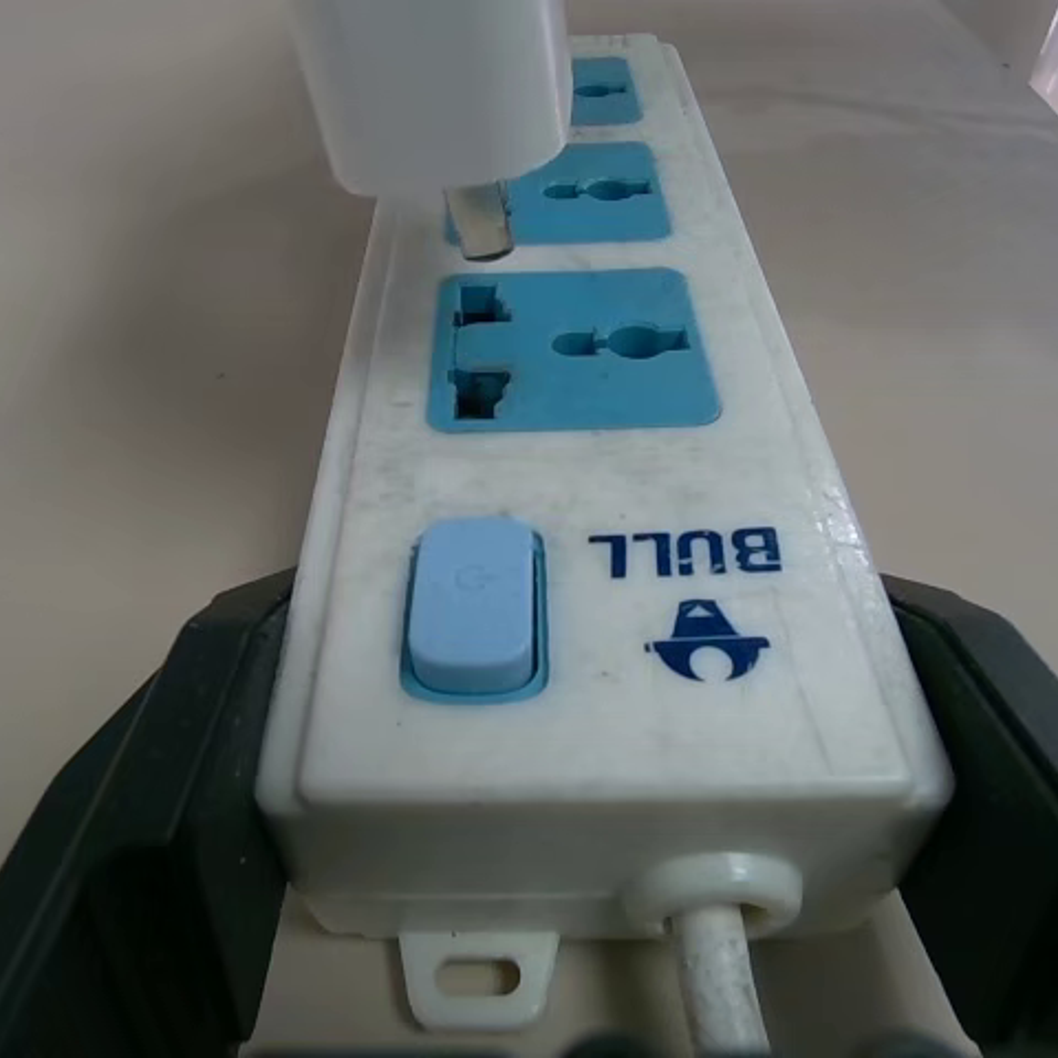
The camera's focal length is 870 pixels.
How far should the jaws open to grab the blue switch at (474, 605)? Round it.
0.01 meters
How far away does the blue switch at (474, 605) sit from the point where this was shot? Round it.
0.08 meters
